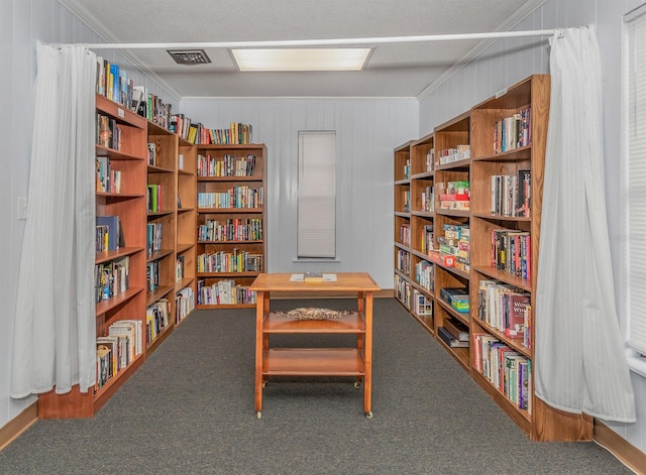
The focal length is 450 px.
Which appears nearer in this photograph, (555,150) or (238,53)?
(555,150)

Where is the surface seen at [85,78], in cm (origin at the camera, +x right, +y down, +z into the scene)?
(-133, -89, 252)

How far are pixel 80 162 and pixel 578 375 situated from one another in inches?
112

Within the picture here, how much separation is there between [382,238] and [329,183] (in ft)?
3.44

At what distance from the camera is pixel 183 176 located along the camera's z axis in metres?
5.36

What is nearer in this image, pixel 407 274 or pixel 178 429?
pixel 178 429

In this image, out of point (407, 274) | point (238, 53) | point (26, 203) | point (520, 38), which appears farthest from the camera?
point (407, 274)

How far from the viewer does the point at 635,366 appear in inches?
84.0

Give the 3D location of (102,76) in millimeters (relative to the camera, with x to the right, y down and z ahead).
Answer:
(-1485, -1088, 3021)

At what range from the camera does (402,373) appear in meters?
3.40

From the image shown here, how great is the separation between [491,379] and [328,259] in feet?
10.9

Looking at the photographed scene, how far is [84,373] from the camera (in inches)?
99.7

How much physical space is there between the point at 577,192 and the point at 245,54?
348cm

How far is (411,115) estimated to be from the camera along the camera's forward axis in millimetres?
6105

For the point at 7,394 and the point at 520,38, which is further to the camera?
the point at 520,38

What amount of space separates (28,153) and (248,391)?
1987mm

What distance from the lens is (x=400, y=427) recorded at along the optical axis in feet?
8.45

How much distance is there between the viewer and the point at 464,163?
3.52 m

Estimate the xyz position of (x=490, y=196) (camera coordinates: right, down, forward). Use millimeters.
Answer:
(1233, -306, 3312)

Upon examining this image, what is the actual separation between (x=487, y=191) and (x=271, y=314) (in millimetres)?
1812

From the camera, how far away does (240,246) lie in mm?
5910

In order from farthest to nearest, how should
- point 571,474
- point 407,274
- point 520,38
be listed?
point 407,274 → point 520,38 → point 571,474

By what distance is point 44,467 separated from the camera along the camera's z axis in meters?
2.16
